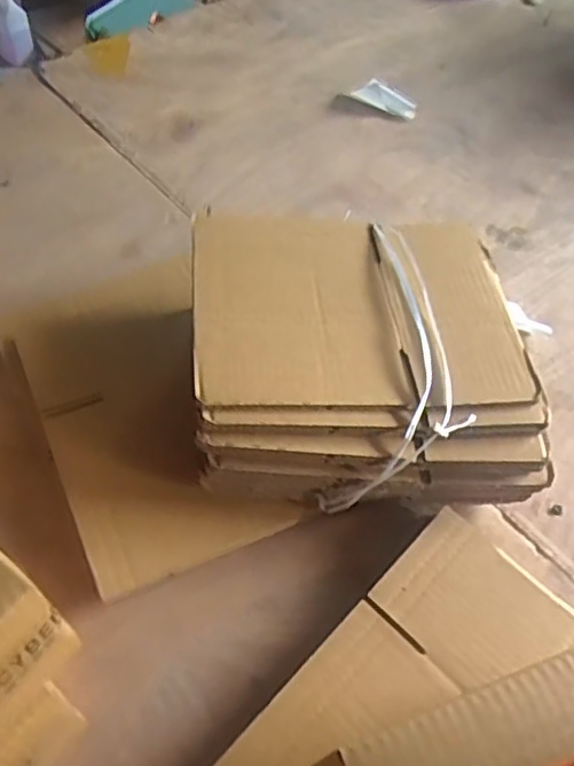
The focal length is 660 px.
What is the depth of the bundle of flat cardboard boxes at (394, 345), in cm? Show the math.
Edges: (193, 384), (543, 387)
Real size ≈ 36.6 cm
Size in pixels = sqrt((543 - 193)^2 + (387 - 384)^2) = 350 px
Distance from the camera = focal length * real size / size in pixels = 660 * 36.6 / 350 = 69.0 cm
